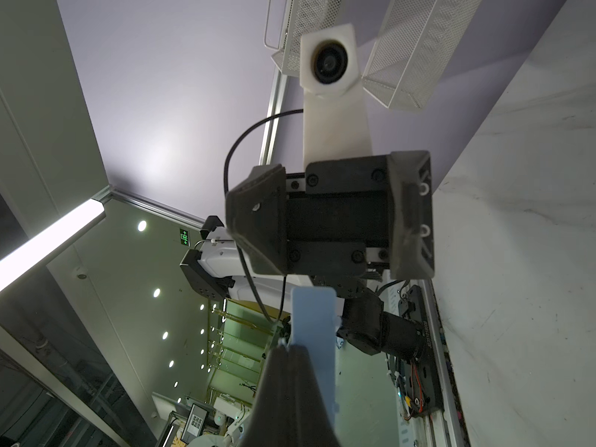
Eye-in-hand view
estimated depth of point <536, 277>: 286mm
Euclidean point <559, 35>–point <94, 75>: 948mm
shallower of point <276, 180> and the thin light-blue plate seen at <313, 321>: the thin light-blue plate seen at <313, 321>
sensor-to-point <94, 75> distance: 630mm
camera depth of point <471, 176>: 455mm
